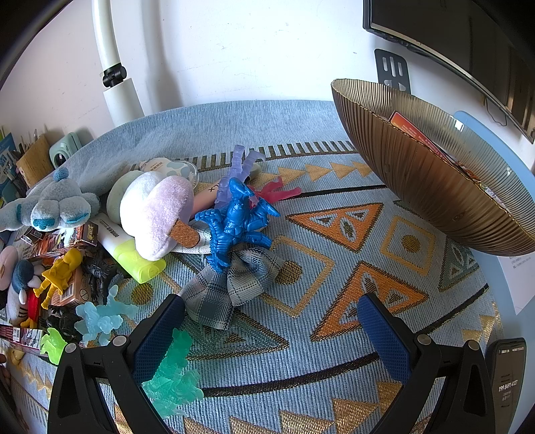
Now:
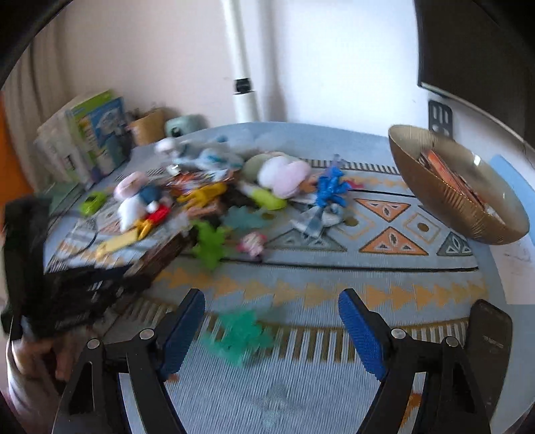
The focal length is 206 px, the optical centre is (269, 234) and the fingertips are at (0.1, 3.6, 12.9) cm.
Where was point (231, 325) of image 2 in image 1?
out of view
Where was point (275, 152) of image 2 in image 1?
[153, 160]
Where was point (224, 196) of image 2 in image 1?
[84, 266]
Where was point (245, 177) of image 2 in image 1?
[109, 219]
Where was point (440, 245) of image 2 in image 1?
[440, 269]
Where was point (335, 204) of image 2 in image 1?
[249, 251]
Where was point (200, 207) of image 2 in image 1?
[61, 293]
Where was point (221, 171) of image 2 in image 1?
[69, 228]
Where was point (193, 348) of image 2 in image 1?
out of view
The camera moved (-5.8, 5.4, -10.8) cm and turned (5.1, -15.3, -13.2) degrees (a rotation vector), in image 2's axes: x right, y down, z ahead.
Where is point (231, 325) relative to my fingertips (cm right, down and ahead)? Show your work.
In image 1: out of view, so can't triangulate
Depth by eye ~ 14.9 cm
Right of the camera ~ -3.0 cm
Down from the camera ~ 7.2 cm
From the fingertips = (right, down, depth) - fingertips = (-3.0, 7.2, 14.9) - (0.1, 3.6, 12.9) = (-3.1, 3.6, 2.0) cm
Is that point where the fingertips would close? no
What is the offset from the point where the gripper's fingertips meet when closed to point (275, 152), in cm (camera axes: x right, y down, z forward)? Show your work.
In image 1: (153, 160)
Lens distortion: too large to triangulate
Depth by eye ~ 31.2 cm
Right of the camera ~ 0.9 cm
Down from the camera ~ -13.3 cm
From the fingertips = (right, down, depth) - fingertips = (0.9, -13.3, 31.2) - (0.1, 3.6, 12.9) = (0.8, -16.9, 18.3) cm
Is that point where the fingertips would close? no
